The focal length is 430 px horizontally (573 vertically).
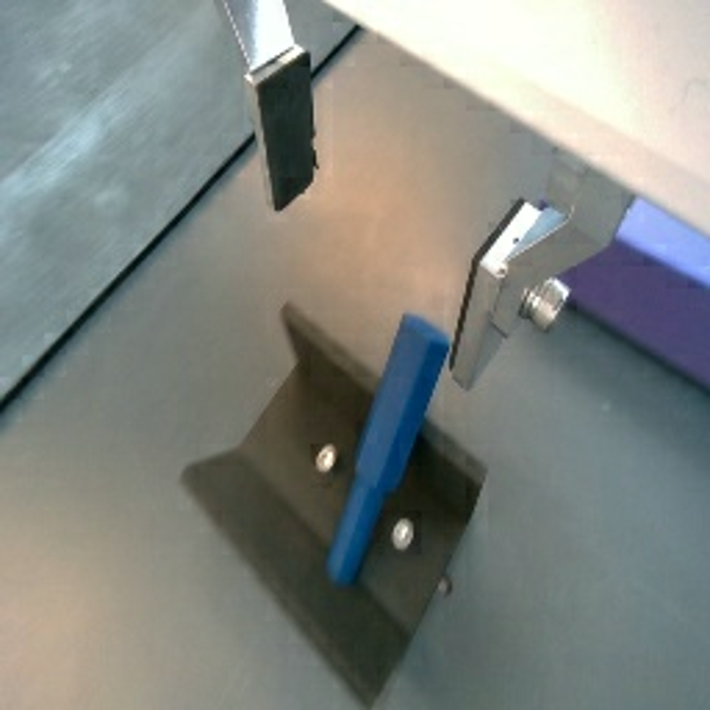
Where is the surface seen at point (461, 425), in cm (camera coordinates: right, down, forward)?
(6.5, 3.0, 24.6)

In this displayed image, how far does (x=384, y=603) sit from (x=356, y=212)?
0.666 ft

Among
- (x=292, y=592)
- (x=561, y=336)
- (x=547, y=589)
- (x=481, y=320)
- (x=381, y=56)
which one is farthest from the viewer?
(x=381, y=56)

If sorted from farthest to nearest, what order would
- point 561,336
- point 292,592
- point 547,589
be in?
1. point 561,336
2. point 547,589
3. point 292,592

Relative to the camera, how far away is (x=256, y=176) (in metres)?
0.349

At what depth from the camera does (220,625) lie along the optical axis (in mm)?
219

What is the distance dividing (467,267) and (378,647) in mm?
185

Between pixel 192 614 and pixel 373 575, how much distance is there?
0.312 feet

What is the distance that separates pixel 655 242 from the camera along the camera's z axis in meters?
0.215

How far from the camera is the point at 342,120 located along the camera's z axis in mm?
364

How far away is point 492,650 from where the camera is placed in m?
0.201

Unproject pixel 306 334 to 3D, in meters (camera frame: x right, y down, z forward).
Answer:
(-0.021, -0.008, 0.224)

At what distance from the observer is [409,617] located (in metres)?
0.204

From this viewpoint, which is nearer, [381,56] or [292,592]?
[292,592]

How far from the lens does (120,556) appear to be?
0.784ft

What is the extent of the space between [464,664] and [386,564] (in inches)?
1.90

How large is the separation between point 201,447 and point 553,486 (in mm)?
199

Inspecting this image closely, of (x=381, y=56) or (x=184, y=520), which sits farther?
(x=381, y=56)

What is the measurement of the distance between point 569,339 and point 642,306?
40 mm

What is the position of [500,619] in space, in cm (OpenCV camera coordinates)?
(7.3, 9.5, 20.5)

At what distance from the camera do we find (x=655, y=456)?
22.7 centimetres

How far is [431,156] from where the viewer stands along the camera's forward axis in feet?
1.098

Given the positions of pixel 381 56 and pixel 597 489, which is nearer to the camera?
pixel 597 489
